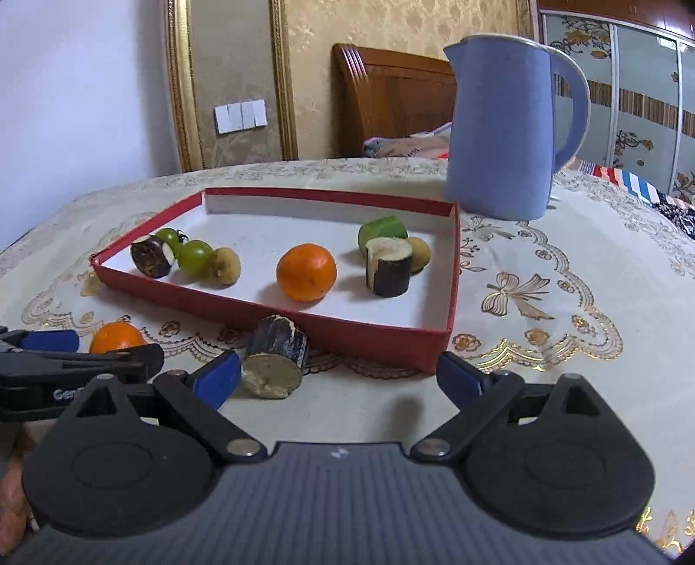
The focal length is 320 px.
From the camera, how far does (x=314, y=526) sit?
0.124 feet

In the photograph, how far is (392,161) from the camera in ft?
1.942

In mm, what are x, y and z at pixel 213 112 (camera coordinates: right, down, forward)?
(-386, -502, 856)

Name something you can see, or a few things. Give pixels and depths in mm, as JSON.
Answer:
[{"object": "blue kettle", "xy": [504, 126], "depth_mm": 314}, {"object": "dark cut chunk", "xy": [276, 363], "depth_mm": 157}]

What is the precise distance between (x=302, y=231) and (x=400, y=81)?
48.15 inches

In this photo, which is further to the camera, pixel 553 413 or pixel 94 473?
pixel 553 413

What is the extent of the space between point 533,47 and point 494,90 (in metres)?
0.082

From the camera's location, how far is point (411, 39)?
4.113 feet

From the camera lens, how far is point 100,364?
4.85 inches

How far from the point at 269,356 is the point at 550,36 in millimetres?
3924

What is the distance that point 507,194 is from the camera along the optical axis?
0.347m

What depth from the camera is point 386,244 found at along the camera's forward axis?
0.233 metres

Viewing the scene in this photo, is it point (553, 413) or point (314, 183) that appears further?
point (314, 183)

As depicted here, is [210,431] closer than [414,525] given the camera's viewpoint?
No

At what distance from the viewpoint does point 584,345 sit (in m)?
0.173

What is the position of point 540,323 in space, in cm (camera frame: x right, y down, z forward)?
(14.5, 3.5, 19.8)

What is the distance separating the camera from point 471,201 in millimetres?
376

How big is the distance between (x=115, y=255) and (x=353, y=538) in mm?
346
